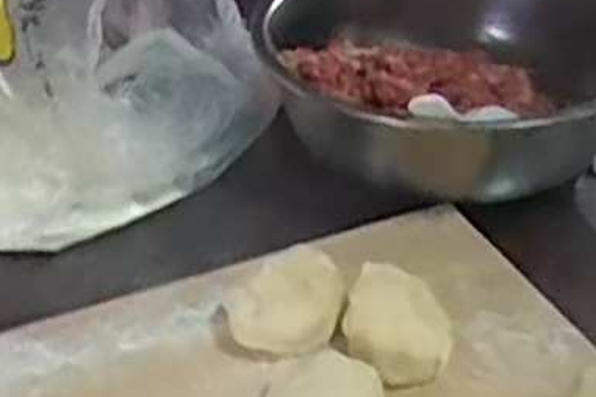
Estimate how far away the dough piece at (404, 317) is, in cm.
46.3
